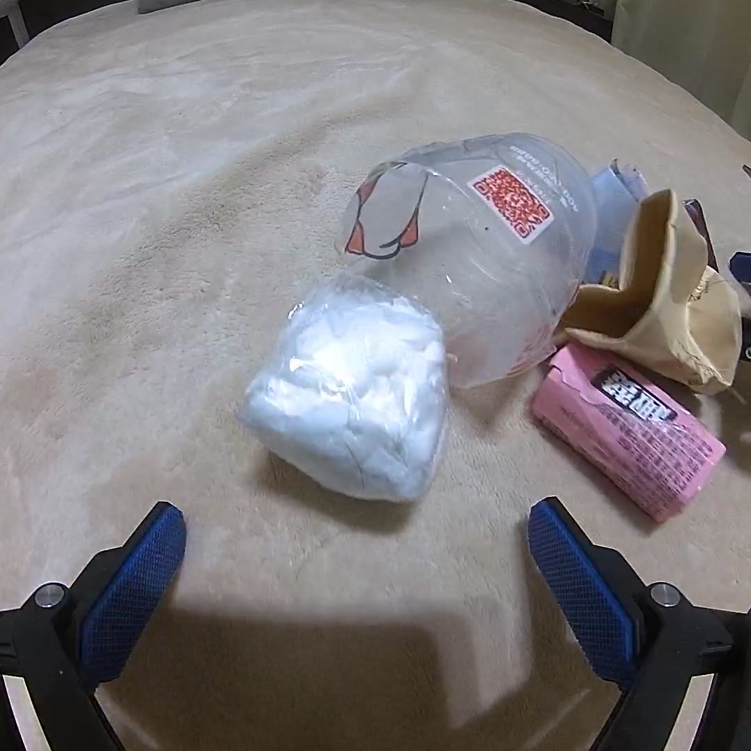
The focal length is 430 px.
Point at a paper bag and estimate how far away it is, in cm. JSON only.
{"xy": [664, 312], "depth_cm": 9.6}
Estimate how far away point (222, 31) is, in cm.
38.5
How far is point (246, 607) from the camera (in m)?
0.098
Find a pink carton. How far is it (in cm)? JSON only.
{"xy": [628, 430], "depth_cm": 10.8}
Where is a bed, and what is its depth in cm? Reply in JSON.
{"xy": [91, 216], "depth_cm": 16.7}
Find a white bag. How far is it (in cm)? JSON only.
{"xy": [349, 397], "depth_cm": 9.2}
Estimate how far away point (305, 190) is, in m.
0.178
